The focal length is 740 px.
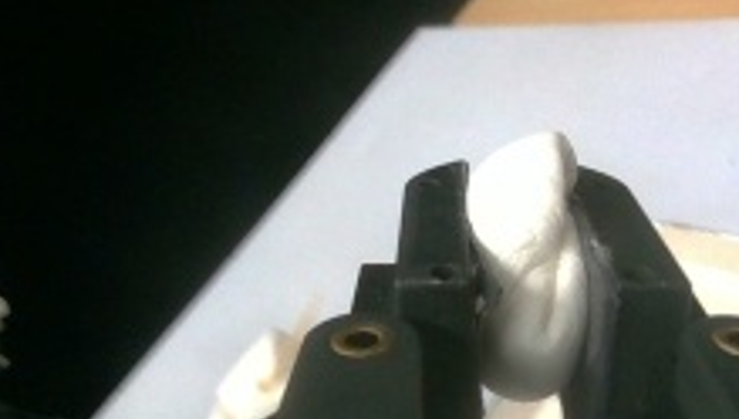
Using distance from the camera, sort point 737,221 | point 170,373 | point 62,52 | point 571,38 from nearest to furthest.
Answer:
point 737,221 → point 571,38 → point 170,373 → point 62,52

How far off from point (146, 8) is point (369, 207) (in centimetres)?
70.9

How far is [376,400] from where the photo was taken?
0.065 m

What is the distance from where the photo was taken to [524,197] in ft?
0.304

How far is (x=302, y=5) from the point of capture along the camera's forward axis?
1.172 m

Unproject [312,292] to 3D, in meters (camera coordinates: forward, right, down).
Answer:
(0.481, -0.036, 0.053)

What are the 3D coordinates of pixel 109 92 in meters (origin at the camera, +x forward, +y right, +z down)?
(1.065, -0.363, -0.165)

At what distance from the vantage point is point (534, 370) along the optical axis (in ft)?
0.290

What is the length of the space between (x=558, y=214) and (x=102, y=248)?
1077 millimetres

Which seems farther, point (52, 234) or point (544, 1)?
point (52, 234)

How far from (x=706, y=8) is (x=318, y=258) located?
0.294 m

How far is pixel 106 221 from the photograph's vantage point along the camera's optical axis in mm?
1085

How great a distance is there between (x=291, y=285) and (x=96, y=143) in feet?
2.189

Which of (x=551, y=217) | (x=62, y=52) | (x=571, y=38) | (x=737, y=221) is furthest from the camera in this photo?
(x=62, y=52)

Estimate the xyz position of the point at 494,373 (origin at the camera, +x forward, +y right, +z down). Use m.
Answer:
(0.090, 0.016, 0.020)

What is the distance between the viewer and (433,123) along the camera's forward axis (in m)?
0.518

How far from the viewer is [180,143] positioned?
1114 millimetres

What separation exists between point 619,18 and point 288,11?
768 millimetres

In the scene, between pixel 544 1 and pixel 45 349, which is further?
pixel 45 349

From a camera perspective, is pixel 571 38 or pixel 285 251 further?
pixel 285 251

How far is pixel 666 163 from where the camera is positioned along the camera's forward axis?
13.48 inches

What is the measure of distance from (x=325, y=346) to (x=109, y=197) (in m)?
1.076

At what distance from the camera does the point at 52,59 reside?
103.0 centimetres
